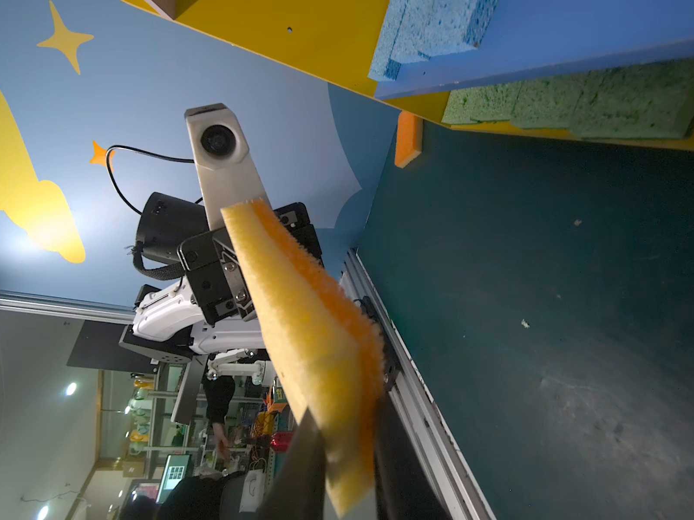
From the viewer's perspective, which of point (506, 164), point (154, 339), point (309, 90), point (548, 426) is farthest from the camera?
point (309, 90)

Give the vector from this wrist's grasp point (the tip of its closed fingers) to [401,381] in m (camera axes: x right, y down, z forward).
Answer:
(0.089, 0.136, 0.385)

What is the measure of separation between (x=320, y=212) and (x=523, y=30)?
659mm

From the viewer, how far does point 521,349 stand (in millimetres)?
294

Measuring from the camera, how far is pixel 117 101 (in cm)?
60.1

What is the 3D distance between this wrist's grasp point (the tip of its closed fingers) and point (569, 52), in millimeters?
176

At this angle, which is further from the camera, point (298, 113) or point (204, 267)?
point (298, 113)

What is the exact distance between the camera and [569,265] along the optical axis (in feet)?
0.86

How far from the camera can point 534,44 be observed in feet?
0.50

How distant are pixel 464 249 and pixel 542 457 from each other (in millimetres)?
214

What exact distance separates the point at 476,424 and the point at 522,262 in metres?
0.17

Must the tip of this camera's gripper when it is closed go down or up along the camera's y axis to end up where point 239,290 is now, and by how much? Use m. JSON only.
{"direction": "up", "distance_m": 0.023}

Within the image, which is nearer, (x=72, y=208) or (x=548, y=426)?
(x=548, y=426)

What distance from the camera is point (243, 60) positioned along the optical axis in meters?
0.61

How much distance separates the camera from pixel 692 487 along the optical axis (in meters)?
0.18

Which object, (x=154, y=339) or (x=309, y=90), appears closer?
(x=154, y=339)

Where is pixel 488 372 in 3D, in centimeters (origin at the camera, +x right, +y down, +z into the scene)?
(15.3, 11.3, 32.8)

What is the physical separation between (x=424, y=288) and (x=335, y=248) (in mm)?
421

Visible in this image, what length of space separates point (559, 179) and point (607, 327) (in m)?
0.13

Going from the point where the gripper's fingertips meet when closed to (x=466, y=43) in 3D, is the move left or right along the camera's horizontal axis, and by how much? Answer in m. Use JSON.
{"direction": "right", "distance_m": 0.085}

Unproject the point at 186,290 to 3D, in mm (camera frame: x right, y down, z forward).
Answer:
(-222, 38, 405)

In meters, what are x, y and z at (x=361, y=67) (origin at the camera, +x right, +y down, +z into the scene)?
(0.019, -0.246, 0.381)

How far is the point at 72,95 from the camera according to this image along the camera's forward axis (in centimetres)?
58.2

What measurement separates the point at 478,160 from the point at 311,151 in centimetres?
44.7

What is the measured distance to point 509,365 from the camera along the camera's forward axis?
0.30 metres

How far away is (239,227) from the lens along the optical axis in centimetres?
12.5

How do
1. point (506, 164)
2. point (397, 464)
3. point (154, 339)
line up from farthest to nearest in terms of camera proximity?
1. point (154, 339)
2. point (506, 164)
3. point (397, 464)
